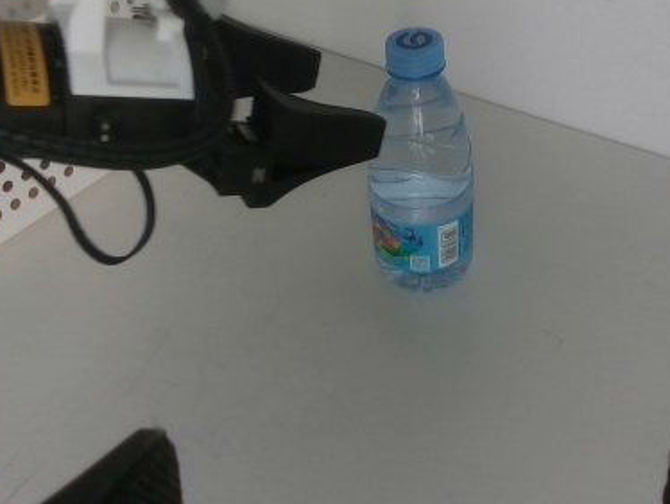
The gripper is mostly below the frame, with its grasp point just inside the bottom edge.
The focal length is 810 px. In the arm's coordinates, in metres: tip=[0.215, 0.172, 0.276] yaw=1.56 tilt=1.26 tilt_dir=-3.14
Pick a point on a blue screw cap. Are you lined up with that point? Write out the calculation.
Blue screw cap: pixel (416, 56)
Where the gripper would land if lowered vertically: below the picture
Gap right in the picture ≈ 0.007 m
Gap up in the picture ≈ 0.328 m
Picture right, in the arm's axes = (cos(yaw), sin(yaw)) = (cos(1.56), sin(1.56)) = (0.011, 1.000)
Picture up, in the arm's axes = (-sin(yaw), cos(yaw)) = (-1.000, 0.011)
Move = gap right · picture right + gap up · picture up = 0.007 · (0.011, 1.000) + 0.328 · (-1.000, 0.011) = (-0.328, 0.011) m
New position = tip + move = (0.215, 0.172) + (-0.328, 0.011) = (-0.113, 0.183) m
Length of the move = √((-0.328)² + 0.011²) = 0.328 m
Lined up (within 0.02 m)? 0.328 ≥ 0.02, so no
